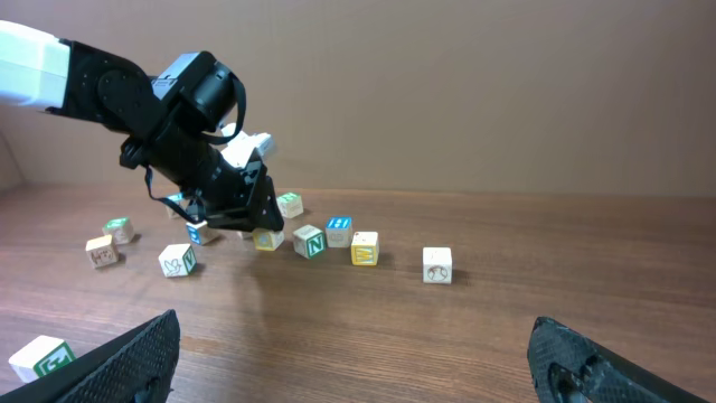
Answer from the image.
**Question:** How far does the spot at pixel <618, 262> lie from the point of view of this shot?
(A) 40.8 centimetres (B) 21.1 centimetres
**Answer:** A

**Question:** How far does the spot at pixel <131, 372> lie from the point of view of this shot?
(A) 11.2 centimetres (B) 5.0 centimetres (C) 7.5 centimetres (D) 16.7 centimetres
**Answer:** C

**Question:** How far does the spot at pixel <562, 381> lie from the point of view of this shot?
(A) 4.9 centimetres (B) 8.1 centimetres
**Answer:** B

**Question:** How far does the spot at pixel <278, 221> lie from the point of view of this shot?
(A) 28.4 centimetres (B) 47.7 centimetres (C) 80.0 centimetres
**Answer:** B

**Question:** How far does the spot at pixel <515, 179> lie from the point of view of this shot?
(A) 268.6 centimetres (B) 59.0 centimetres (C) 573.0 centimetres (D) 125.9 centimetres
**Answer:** B

